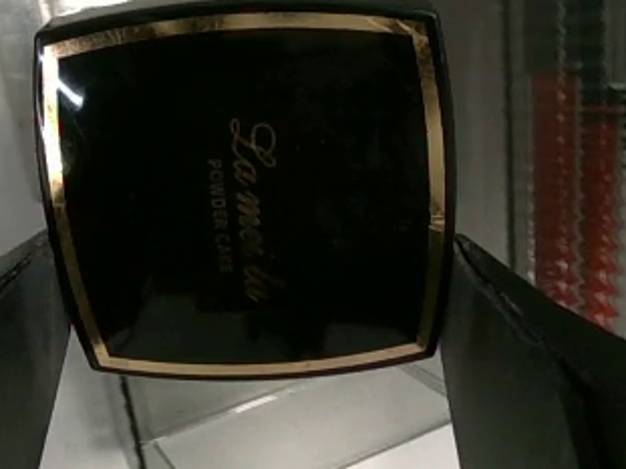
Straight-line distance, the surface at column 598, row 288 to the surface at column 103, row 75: 12.4 cm.
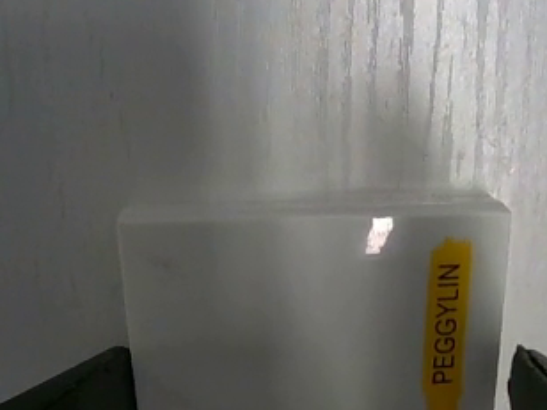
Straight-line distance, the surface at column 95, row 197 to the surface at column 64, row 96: 2.0 cm.
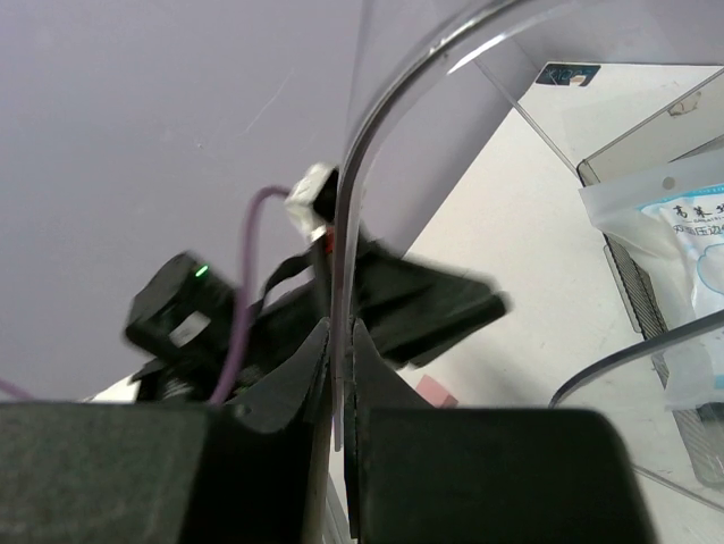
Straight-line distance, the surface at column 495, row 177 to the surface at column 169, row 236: 49.3 cm.
